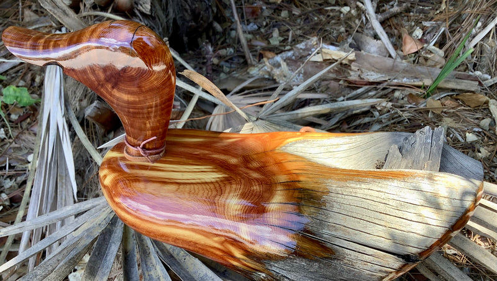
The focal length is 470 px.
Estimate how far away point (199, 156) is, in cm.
66.1
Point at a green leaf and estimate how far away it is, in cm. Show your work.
Position in the image: (452, 61)
Opposite edges: (427, 97), (479, 15)
Span in the image = √((479 - 427)² + (97 - 15)²) = 97 px
True span ≈ 17.8 cm
Distance from the camera = focal length × true span / span in the image = 470 × 17.8 / 97 = 86.2 cm
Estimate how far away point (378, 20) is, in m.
1.105
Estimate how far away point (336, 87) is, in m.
1.028
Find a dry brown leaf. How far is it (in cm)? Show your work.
Position in the image: (333, 56)
Opposite edges: (310, 58), (355, 57)
Span in the image = √((355 - 310)² + (58 - 57)²) = 45 px
True span ≈ 9.8 cm
Distance from the camera = focal length × true span / span in the image = 470 × 9.8 / 45 = 102.4 cm
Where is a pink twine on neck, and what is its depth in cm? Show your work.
Position in the image: (144, 150)
Opposite edges: (124, 142), (161, 152)
Span in the image = √((161 - 124)² + (152 - 142)²) = 38 px
True span ≈ 5.2 cm
Distance from the camera = focal length × true span / span in the image = 470 × 5.2 / 38 = 64.3 cm
